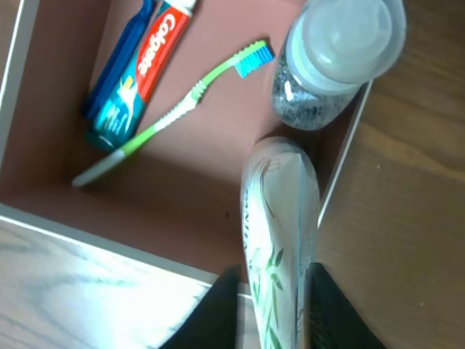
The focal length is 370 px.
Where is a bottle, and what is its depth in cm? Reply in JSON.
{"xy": [342, 47], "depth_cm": 11.9}
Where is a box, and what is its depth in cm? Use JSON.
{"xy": [156, 214], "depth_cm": 28.7}
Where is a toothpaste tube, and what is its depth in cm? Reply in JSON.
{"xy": [115, 121], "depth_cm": 27.8}
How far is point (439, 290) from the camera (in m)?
0.31
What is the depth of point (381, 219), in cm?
30.5
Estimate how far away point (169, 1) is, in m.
0.26
